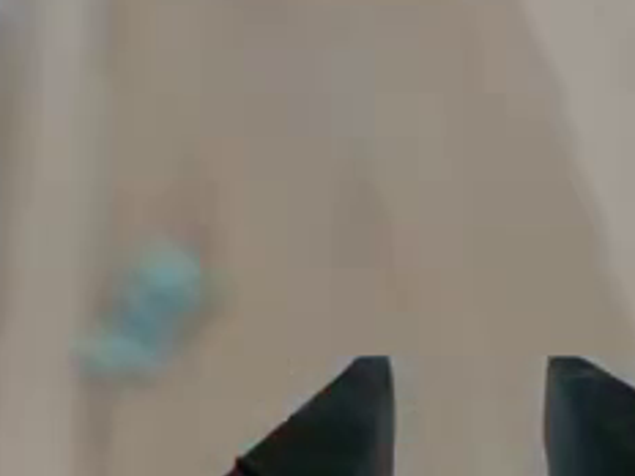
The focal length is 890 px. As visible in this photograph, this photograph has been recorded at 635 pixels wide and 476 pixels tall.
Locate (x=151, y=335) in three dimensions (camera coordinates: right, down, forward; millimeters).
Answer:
(-61, 37, 340)

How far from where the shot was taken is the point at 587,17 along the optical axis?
36.6cm

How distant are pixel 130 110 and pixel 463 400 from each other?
20.8 centimetres

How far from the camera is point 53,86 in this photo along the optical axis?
43.0 cm

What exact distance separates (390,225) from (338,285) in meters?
0.031

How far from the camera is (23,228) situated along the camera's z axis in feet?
1.269

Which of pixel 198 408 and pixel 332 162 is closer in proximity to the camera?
pixel 198 408

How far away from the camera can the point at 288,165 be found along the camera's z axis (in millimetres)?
367

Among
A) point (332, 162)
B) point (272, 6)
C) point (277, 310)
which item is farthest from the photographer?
point (272, 6)

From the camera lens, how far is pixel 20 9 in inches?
18.46

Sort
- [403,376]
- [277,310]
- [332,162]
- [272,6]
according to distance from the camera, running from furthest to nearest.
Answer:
[272,6]
[332,162]
[277,310]
[403,376]

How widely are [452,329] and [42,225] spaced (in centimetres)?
18.4

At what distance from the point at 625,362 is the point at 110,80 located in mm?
266

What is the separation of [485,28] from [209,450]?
0.682 feet

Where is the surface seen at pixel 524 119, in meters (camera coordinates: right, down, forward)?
(0.082, -0.047, 0.347)

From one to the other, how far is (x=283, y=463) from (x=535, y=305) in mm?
243

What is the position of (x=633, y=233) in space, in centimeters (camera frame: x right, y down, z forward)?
(11.3, -0.1, 30.9)

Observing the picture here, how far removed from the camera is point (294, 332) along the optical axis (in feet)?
1.066

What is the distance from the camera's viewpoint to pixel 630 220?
1.022 ft

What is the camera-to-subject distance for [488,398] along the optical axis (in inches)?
11.51

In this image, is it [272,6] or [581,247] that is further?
[272,6]

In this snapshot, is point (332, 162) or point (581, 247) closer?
point (581, 247)

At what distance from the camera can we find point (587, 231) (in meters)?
0.314
